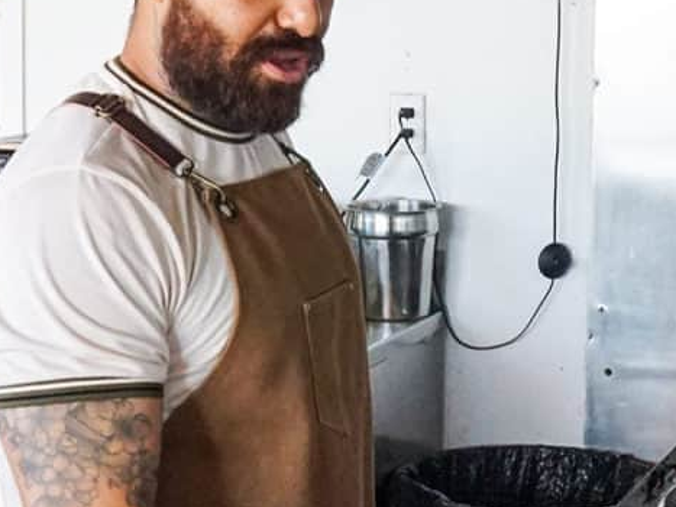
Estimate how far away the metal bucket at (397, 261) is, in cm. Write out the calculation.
Endpoints: (391, 197), (391, 326)
Actual size ≈ 29.0 cm
Size in the image = 326 - 197 = 129 px
Focal length ≈ 1800 px
Depth = focal length * actual size / size in the image = 1800 * 29.0 / 129 = 404.7 cm
